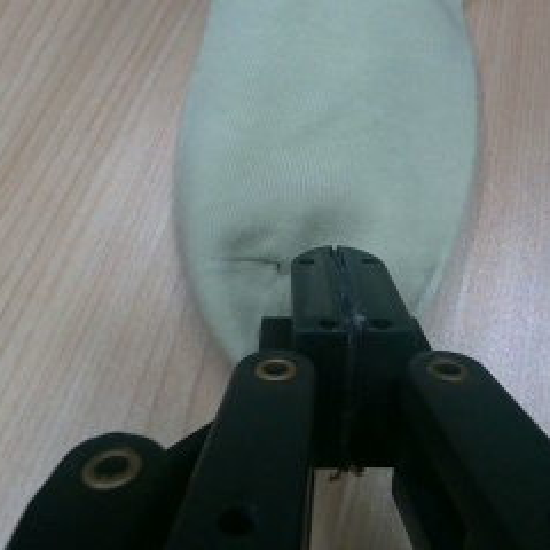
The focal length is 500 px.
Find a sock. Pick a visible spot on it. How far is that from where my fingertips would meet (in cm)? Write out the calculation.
Where the fingertips would meet: at (329, 308), depth ~ 11.4 cm
Sock: at (328, 140), depth ~ 11.6 cm
Ahead = object depth - fingertip depth = 11.6 - 11.4 = 0.2 cm
Right of the fingertips ~ 0.0 cm
Down from the fingertips ~ -3.9 cm
Straight-line distance = sqrt(ahead**2 + right**2 + down**2) = sqrt(0.2**2 + 0.0**2 + (-3.9)**2) = 3.9 cm
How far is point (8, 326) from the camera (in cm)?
11.9
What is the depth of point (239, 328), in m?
0.095
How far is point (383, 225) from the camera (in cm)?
10.4
